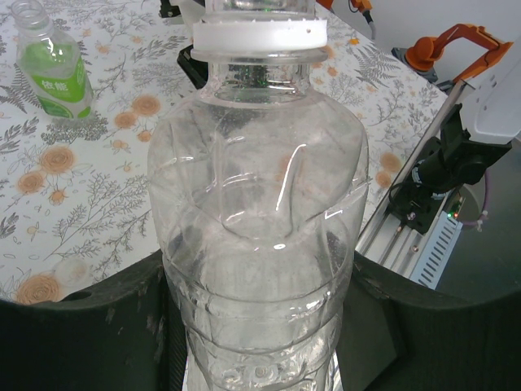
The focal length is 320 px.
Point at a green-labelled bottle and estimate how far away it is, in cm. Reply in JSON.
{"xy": [54, 69], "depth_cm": 35.4}
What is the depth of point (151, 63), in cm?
52.1
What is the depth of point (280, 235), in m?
0.090
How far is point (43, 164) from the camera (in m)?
0.411
